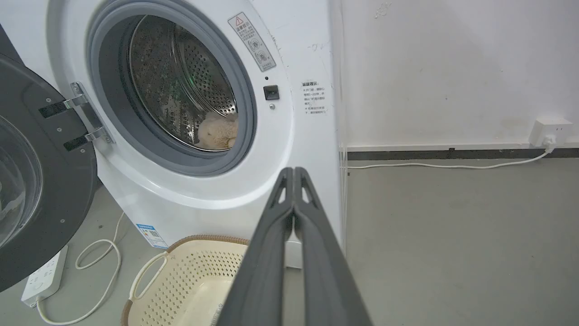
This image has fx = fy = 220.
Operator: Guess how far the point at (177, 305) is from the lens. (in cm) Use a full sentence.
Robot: The z-distance from the camera to the point at (177, 305) is 53.5 cm.
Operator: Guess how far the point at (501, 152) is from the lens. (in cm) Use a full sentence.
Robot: The z-distance from the camera to the point at (501, 152) is 77.0 cm.
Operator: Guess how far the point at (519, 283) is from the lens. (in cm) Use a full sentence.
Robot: The z-distance from the camera to the point at (519, 283) is 46.7 cm.
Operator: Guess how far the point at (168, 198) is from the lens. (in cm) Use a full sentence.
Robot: The z-distance from the camera to the point at (168, 198) is 53.4 cm.
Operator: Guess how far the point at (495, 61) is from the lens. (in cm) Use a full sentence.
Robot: The z-distance from the camera to the point at (495, 61) is 64.8 cm.
